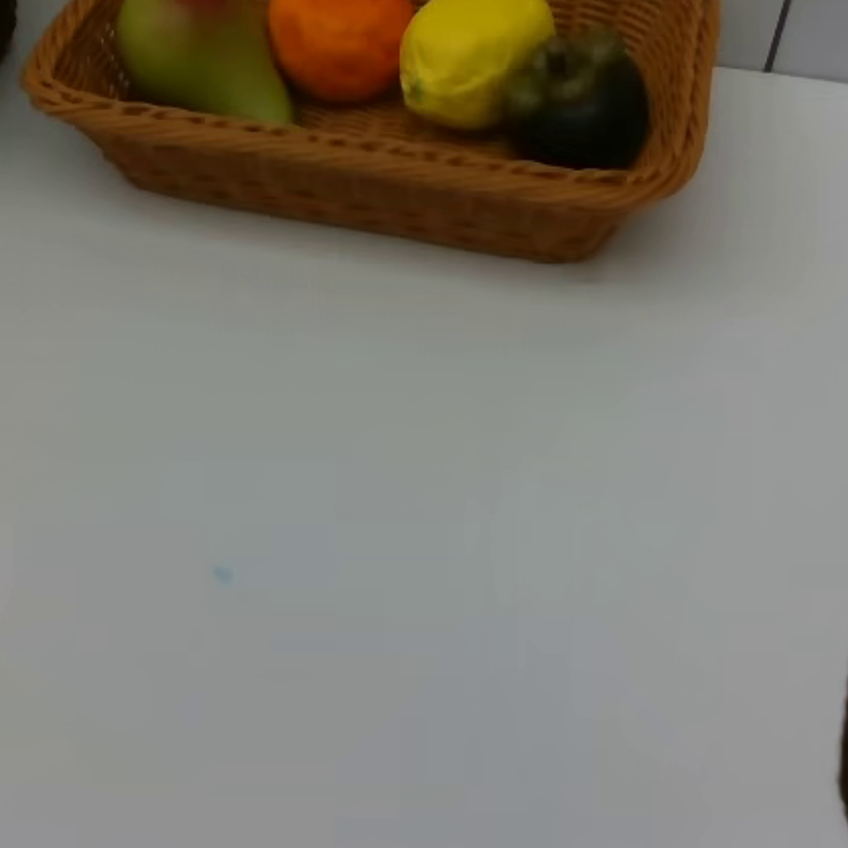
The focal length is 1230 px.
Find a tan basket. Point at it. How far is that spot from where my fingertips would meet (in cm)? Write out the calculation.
Where the fingertips would meet: pixel (366, 673), depth ≈ 12.0 cm
Tan basket: pixel (368, 167), depth ≈ 50.2 cm
Ahead = object depth - fingertip depth = 50.2 - 12.0 = 38.2 cm
Right of the fingertips ≈ 0.9 cm
Down from the fingertips ≈ -11.0 cm
Distance = √(ahead² + right² + down²) = √(38.2² + 0.9² + (-11.0)²) = 39.8 cm
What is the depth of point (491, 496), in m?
0.468
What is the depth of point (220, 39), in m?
0.574
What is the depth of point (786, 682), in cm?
41.7
